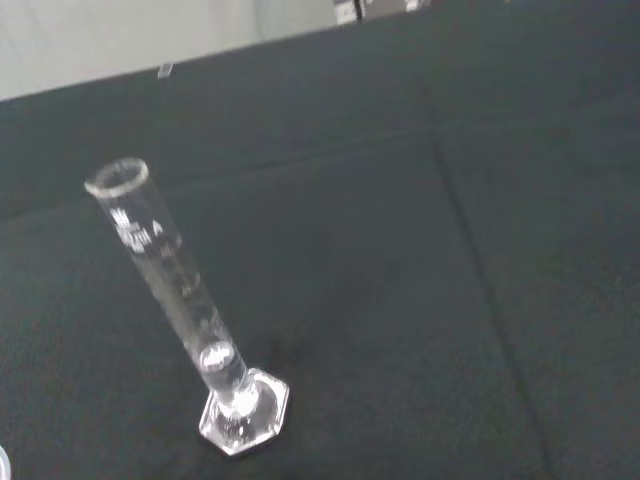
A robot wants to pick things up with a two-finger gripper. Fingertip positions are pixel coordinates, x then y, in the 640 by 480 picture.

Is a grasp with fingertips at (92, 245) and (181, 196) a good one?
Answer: Yes

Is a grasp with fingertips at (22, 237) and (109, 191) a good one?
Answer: No

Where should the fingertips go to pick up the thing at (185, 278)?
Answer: [[127, 254], [166, 199]]

